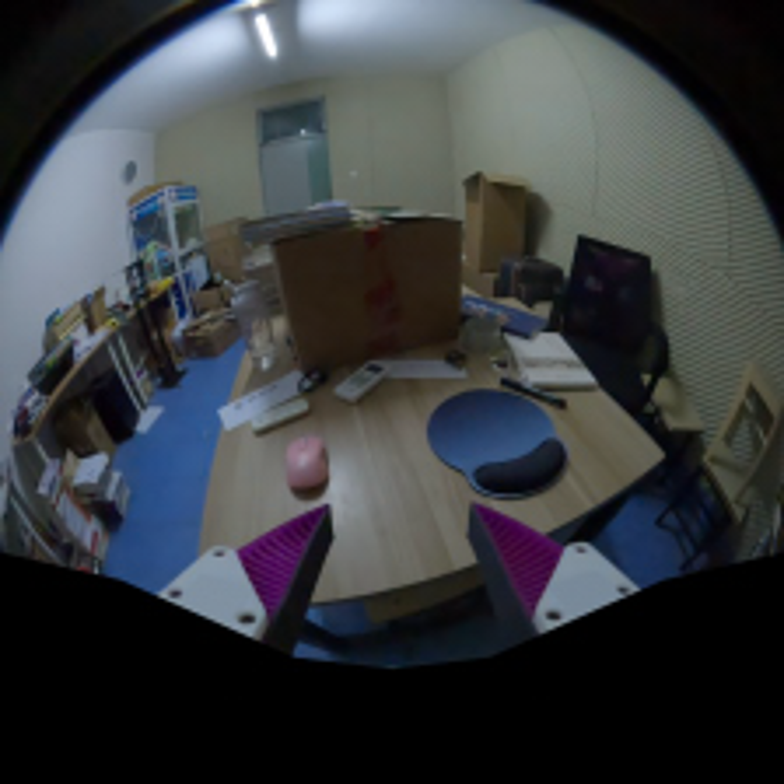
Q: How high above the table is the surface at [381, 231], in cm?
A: 29.2 cm
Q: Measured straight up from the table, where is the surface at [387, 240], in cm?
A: 27.1 cm
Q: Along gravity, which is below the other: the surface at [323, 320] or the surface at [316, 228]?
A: The surface at [323, 320]
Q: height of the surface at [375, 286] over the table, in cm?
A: 17.4 cm
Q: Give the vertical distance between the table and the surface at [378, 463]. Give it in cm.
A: 0.0 cm
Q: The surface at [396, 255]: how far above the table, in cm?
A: 23.5 cm
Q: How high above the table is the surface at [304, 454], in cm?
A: 3.2 cm
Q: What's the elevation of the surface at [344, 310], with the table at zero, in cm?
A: 13.2 cm
